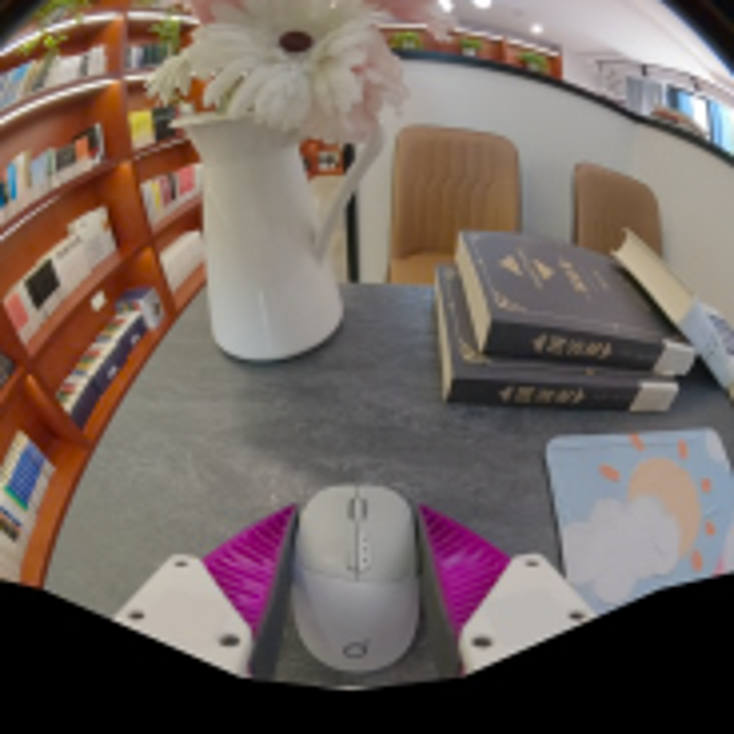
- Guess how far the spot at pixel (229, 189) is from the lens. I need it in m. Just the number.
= 0.209
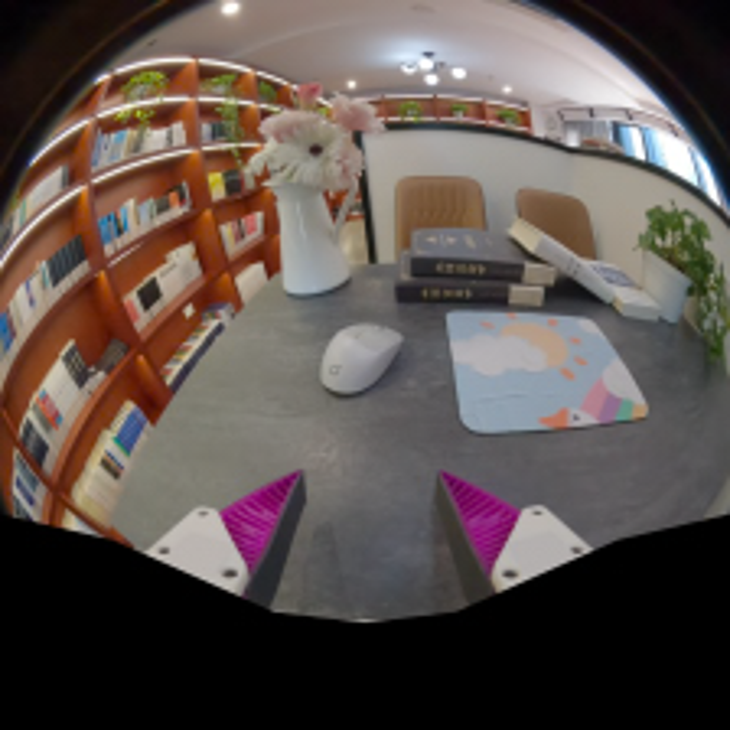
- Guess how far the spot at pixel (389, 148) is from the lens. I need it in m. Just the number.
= 1.068
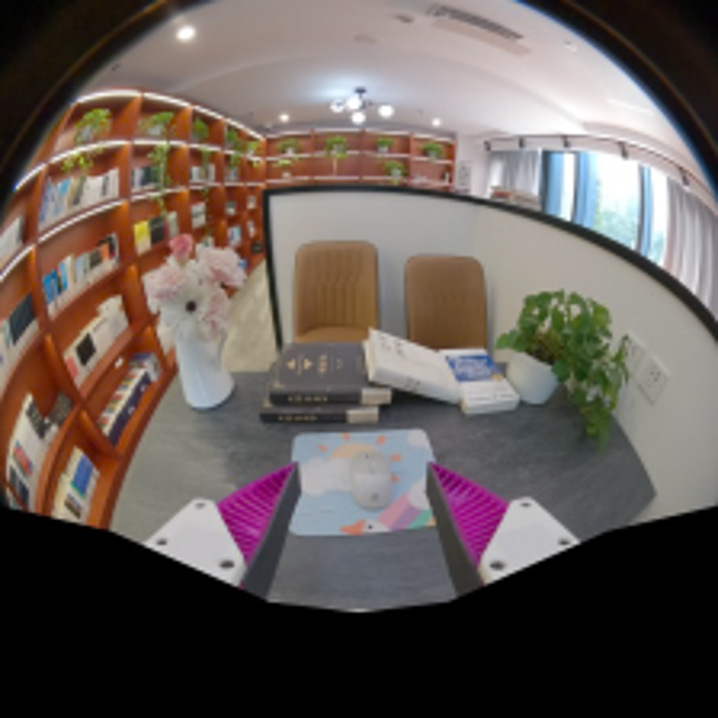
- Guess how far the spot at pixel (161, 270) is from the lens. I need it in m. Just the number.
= 0.370
